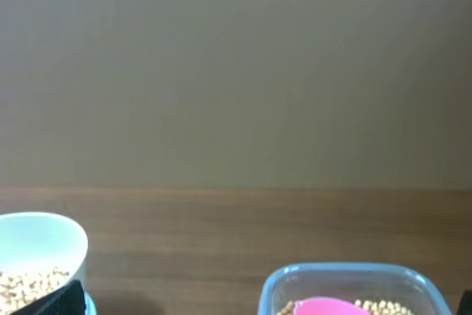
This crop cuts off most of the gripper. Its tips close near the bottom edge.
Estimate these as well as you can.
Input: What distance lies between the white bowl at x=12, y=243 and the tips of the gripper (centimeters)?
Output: Estimated at 40.8 cm.
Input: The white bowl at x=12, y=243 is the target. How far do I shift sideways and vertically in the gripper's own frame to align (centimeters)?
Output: Move 27.1 cm left and 16.7 cm down.
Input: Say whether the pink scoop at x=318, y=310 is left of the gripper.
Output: no
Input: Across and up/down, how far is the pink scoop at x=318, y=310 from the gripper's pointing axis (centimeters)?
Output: Move 4.2 cm right and 19.9 cm down.
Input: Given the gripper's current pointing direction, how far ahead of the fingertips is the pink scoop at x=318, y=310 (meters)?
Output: The pink scoop at x=318, y=310: 0.197 m.
